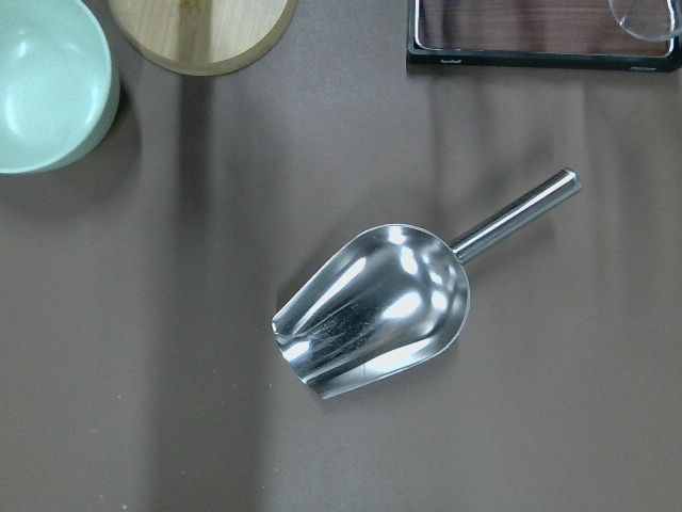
<question>How far is the point at (135, 450) from where the picture was taken? No need to be exact. Write numbers in words.</question>
<answer>Three hundred seventy-two millimetres.</answer>
<question>What is the true 3D distance from the point at (615, 298) to the scoop at (373, 309)? No need to be exact. Write numbers in words.</question>
<answer>One hundred eighty-five millimetres.</answer>
<question>How far does the camera sit from the scoop at (373, 309)? No need to be exact. Write numbers in words.</question>
<answer>Three hundred fifty-five millimetres.</answer>
<question>the depth at the point at (611, 112)? No need to be exact. Write numbers in words.</question>
<answer>Three hundred seventy-nine millimetres.</answer>
<question>Depth of the point at (667, 241) from the viewer? No need to be exact. Write numbers in words.</question>
<answer>Three hundred seventy-four millimetres.</answer>
<question>If I'm looking through this camera, how far away is the point at (537, 99)? No need to be exact. Write numbers in words.</question>
<answer>Three hundred seventy-nine millimetres.</answer>
<question>In three-dimensional space, how far apart are the point at (667, 241) and the point at (135, 450)? No need to be exact. Write numbers in words.</question>
<answer>Four hundred thirty-three millimetres.</answer>
